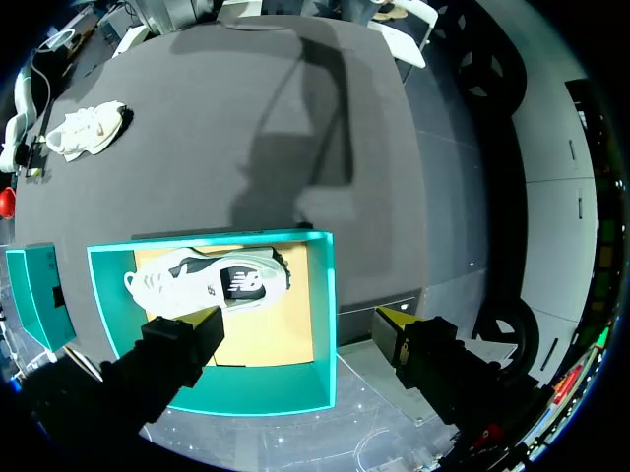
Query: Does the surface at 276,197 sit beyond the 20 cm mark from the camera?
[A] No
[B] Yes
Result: [B]
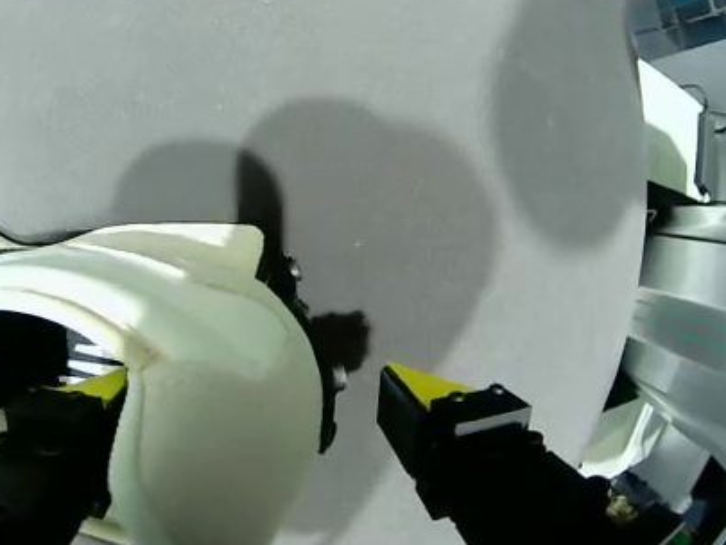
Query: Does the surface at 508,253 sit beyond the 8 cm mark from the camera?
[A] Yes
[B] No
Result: [A]
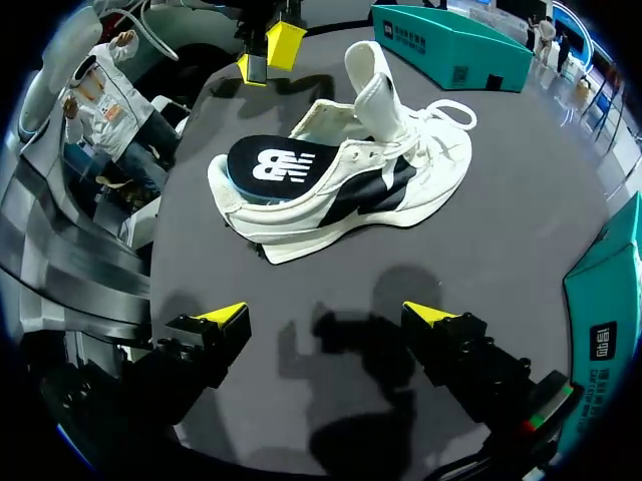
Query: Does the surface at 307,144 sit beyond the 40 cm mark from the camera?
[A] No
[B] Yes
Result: [A]
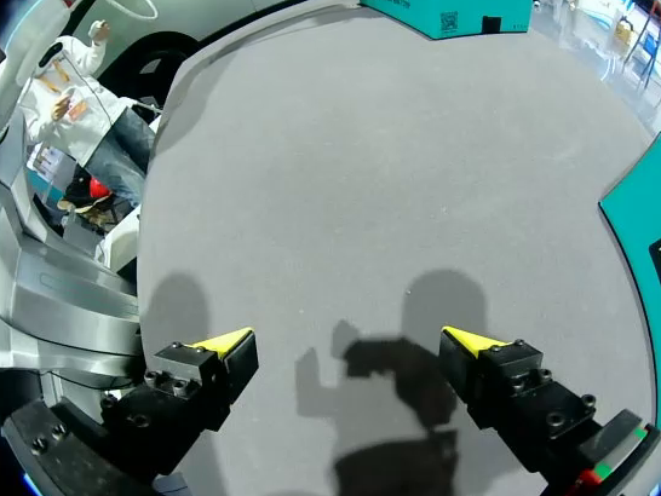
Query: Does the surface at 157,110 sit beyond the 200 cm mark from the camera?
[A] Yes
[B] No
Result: [B]
